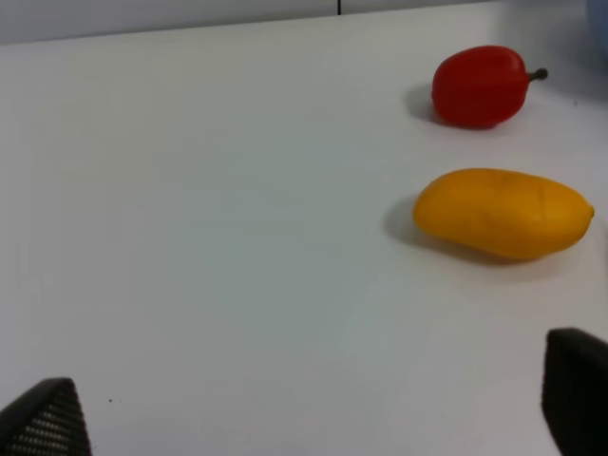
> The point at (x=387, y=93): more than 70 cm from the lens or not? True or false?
false
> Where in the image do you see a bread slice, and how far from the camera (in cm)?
I'd need a view that shows the bread slice, and this one doesn't.
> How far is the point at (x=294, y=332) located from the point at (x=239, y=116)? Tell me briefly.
Close to 24.6 cm.
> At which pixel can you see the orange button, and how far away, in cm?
No orange button in view, so I can't say.
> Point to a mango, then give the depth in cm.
(x=502, y=212), 39.5 cm
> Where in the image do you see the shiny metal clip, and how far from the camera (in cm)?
I don't see the shiny metal clip anywhere in the frame.
